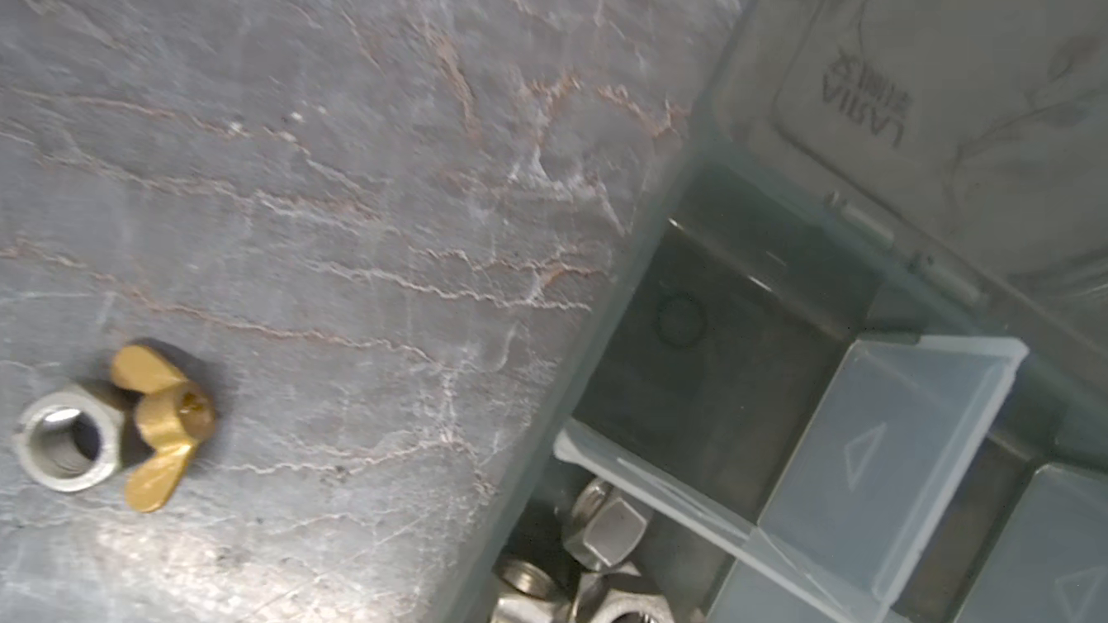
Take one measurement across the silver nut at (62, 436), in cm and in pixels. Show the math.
Real size ≈ 2.5 cm
Endpoints: (17, 429), (122, 446)
Size in the image = √((122 - 17)² + (446 - 429)²) = 106 px
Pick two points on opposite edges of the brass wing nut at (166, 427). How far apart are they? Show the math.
Real size ≈ 3.3 cm
Endpoints: (158, 354), (174, 489)
Size in the image = √((174 - 158)² + (489 - 354)²) = 136 px
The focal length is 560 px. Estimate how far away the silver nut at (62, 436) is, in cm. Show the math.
Depth = focal length · real size / size in the image = 560 · 2.5 / 106 = 13.2 cm
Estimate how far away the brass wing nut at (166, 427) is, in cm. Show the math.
Depth = focal length · real size / size in the image = 560 · 3.3 / 136 = 13.6 cm
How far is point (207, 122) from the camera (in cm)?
14.7
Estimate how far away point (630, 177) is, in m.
0.16
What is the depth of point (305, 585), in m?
0.16
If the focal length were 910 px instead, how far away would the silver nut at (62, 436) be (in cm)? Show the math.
Depth = focal length · real size / size in the image = 910 · 2.5 / 106 = 21.5 cm
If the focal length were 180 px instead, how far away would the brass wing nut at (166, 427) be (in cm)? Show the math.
Depth = focal length · real size / size in the image = 180 · 3.3 / 136 = 4.4 cm
